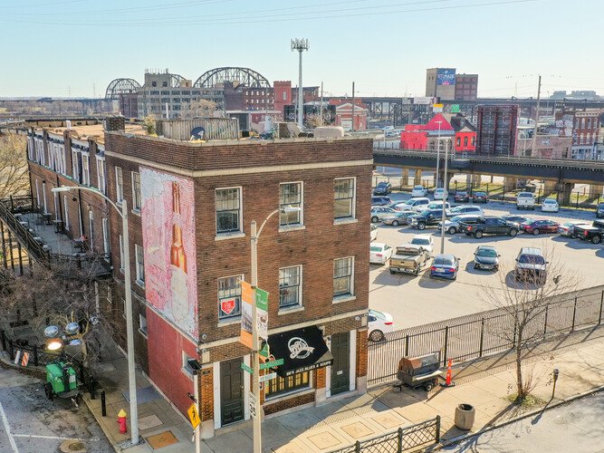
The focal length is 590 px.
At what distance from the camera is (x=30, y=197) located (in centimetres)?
4728

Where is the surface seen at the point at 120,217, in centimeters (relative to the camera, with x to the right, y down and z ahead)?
(-804, -38, 2601)

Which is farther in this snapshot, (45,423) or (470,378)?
(470,378)

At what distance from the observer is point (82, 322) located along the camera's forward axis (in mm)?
25436

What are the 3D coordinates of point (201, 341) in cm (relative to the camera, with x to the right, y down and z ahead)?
(-334, 380, 1944)

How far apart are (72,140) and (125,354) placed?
13.0 meters

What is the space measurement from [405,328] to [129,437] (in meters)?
14.8

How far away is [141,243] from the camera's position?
2374 cm

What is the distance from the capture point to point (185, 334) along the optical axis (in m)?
20.5

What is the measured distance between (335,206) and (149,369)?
10.4m

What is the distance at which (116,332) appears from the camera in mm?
28006

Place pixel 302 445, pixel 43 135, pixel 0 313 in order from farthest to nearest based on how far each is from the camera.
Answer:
1. pixel 43 135
2. pixel 0 313
3. pixel 302 445

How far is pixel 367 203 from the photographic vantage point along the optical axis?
2269cm

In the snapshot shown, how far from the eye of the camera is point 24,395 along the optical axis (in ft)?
76.0

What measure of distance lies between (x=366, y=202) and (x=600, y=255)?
1187 inches

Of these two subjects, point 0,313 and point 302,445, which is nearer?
point 302,445

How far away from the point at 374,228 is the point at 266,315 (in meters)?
36.6

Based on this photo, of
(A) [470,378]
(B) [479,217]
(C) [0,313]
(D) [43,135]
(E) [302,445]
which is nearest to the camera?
(E) [302,445]

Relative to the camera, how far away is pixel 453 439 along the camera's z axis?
66.5ft

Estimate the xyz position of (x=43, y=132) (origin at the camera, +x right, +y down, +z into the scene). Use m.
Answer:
(-17.75, -6.43, 40.09)

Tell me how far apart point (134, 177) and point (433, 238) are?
109ft

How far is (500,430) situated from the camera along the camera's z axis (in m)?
21.0

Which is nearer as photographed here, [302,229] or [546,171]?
[302,229]
